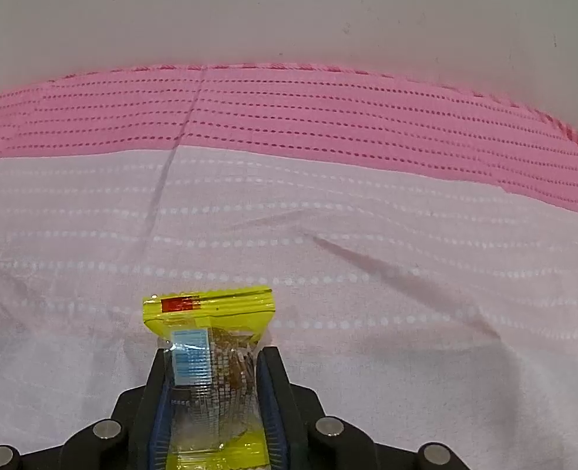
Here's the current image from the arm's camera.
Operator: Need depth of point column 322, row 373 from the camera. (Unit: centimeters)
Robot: 12 cm.
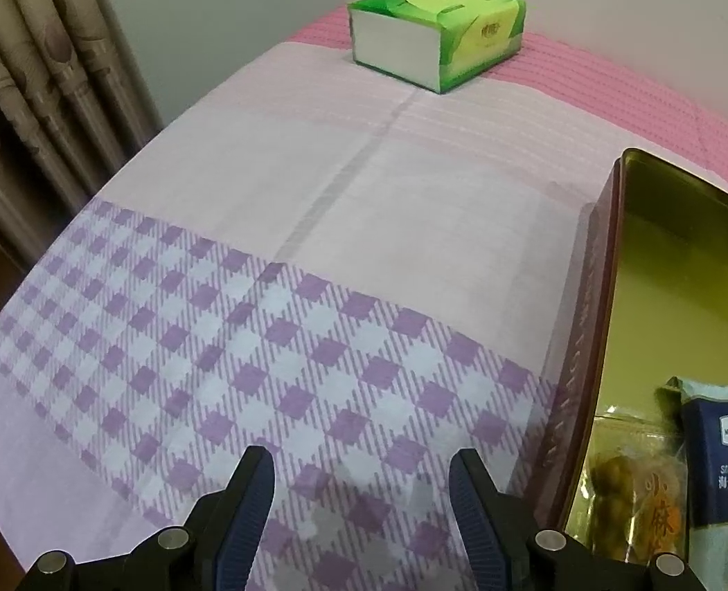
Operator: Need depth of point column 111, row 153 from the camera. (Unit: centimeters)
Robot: 77 cm.
